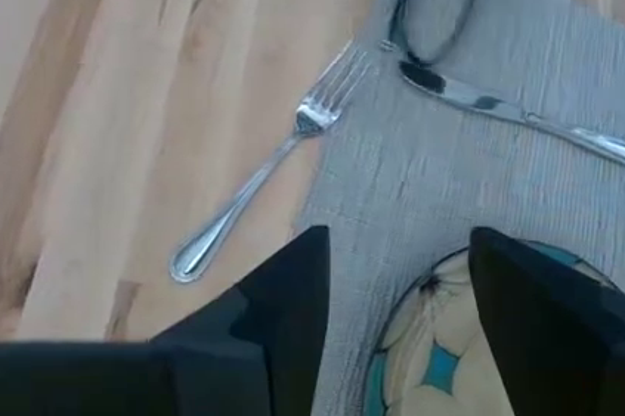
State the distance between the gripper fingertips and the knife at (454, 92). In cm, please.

28.2 centimetres.

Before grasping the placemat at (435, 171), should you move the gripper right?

Yep.

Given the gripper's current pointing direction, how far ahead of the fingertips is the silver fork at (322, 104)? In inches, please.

Estimated 9.6 inches.

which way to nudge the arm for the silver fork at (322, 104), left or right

From what I can see, left.

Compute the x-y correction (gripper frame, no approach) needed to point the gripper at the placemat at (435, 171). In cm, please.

It's 4.1 centimetres to the right and 6.8 centimetres down.

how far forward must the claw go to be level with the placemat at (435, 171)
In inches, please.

Looks like 9.2 inches.

